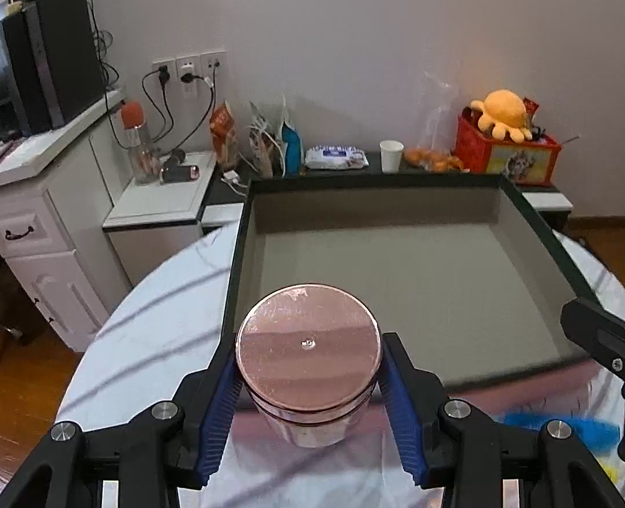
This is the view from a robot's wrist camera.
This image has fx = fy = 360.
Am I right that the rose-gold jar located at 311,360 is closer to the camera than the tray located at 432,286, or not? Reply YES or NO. YES
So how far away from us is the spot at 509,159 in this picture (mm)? 966 mm
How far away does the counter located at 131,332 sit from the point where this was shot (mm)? 274 mm
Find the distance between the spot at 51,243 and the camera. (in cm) 71.2 cm
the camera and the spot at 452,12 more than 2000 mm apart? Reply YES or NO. NO
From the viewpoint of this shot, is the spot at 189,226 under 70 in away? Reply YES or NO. YES
